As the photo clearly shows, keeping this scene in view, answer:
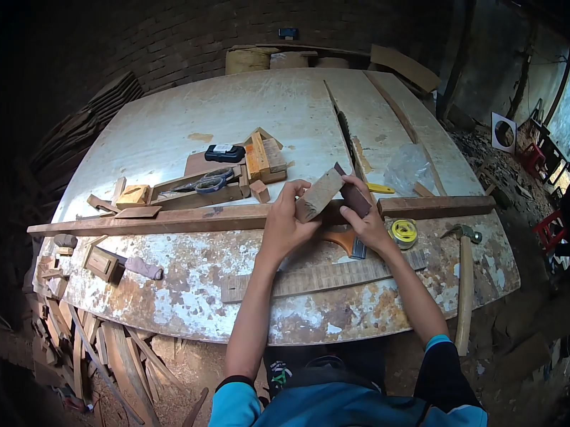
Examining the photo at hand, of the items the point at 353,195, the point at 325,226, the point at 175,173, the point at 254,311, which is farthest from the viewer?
the point at 175,173

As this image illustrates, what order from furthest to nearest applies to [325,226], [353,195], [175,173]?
1. [175,173]
2. [325,226]
3. [353,195]

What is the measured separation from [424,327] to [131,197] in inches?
29.34

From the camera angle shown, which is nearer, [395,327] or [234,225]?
[395,327]

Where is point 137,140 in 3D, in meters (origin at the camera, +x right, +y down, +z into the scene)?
(-0.640, -0.319, 0.752)

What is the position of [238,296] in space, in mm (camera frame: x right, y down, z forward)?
(-85, 149, 370)

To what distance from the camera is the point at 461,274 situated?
0.351 metres

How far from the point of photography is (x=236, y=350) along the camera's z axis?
0.287m

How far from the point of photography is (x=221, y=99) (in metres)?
0.858

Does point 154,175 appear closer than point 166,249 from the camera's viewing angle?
No

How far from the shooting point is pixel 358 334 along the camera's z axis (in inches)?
12.95

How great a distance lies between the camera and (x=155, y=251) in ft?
1.509

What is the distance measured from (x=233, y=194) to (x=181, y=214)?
132mm

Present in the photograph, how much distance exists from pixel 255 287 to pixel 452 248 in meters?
0.447

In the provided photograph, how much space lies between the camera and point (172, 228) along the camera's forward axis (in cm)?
45.5

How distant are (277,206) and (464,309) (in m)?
0.426

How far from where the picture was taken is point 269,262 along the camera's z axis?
330 mm

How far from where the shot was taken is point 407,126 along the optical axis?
25.93 inches

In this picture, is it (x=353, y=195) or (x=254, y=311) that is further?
(x=353, y=195)

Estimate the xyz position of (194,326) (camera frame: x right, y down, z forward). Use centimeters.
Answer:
(-17.8, 21.7, 35.7)

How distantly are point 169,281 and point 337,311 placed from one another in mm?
353

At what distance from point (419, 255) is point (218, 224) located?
0.420m

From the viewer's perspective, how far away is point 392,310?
1.137ft
